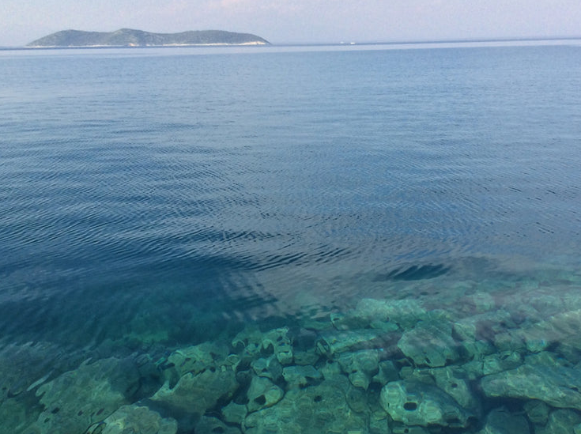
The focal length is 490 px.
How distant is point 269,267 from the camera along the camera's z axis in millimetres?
18670

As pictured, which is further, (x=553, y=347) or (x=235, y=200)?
(x=235, y=200)

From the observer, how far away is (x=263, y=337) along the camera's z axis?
49.5 feet

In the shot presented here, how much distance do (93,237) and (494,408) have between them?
16.8 metres

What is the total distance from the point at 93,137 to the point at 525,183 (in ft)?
106

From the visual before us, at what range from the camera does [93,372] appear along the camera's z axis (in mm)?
13555

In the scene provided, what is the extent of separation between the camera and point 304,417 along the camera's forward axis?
1184cm

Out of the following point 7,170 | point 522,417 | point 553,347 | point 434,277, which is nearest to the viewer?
point 522,417

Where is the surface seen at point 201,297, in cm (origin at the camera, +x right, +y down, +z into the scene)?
(-308, 282, 1710)

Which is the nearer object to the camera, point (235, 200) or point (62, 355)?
point (62, 355)

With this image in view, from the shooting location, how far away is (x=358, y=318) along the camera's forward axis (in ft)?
51.4

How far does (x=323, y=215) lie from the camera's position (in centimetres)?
2300

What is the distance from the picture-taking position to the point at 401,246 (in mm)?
19912

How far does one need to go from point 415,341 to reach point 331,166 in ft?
58.3

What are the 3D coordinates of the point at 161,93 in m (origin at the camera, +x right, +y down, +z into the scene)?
(-17.80, -17.13, 69.70)

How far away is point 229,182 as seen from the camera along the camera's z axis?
28.0 meters

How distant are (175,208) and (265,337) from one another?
11.1 metres

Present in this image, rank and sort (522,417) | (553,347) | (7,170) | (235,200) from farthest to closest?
(7,170) > (235,200) > (553,347) > (522,417)

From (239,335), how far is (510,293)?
9450 mm

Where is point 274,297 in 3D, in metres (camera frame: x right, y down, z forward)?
(-0.53, 2.83, 17.00)

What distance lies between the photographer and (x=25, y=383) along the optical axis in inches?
520

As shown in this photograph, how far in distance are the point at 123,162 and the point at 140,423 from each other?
23.7m

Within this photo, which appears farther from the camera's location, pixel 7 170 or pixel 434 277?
pixel 7 170
